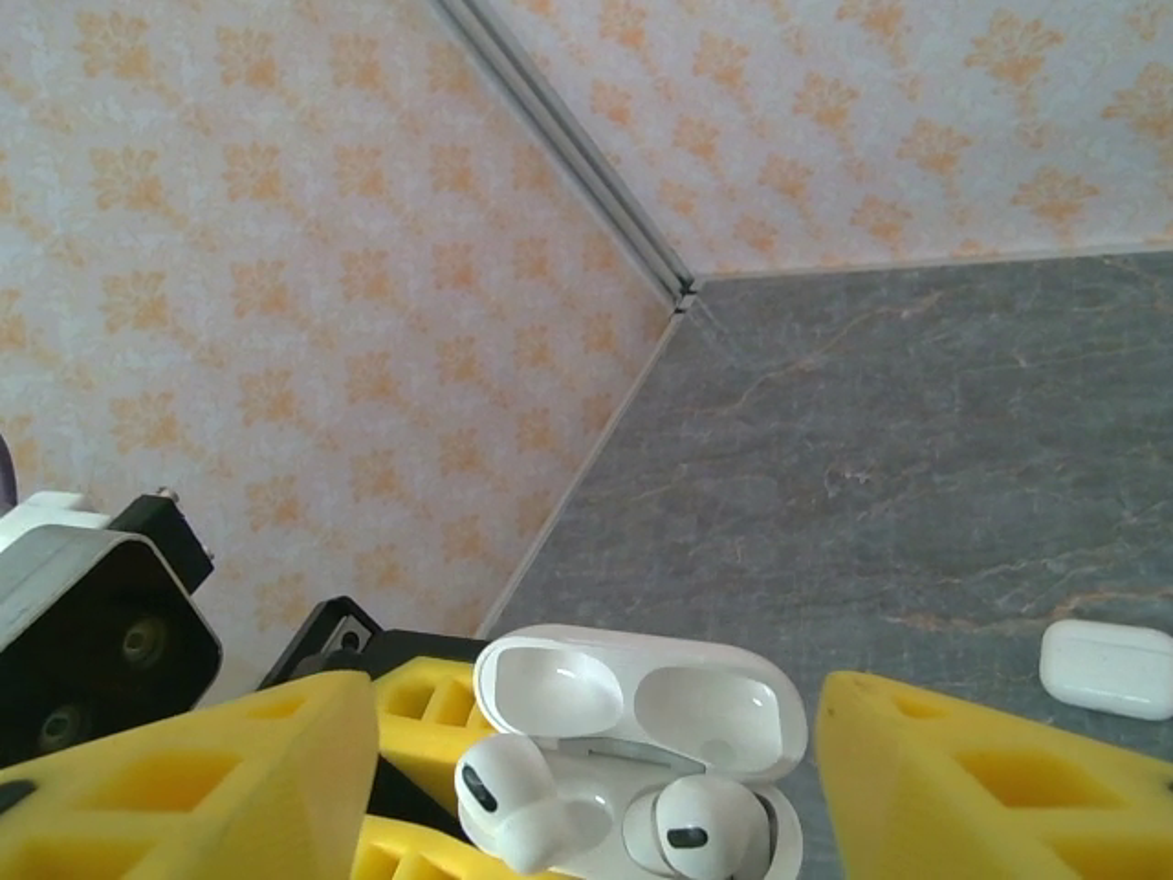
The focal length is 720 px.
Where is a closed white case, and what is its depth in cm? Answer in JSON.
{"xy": [1106, 666], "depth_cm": 35.7}
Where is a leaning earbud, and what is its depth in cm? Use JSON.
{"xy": [504, 803], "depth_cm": 11.4}
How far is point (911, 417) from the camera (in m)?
0.541
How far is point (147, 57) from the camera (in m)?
0.551
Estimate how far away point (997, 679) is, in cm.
40.0
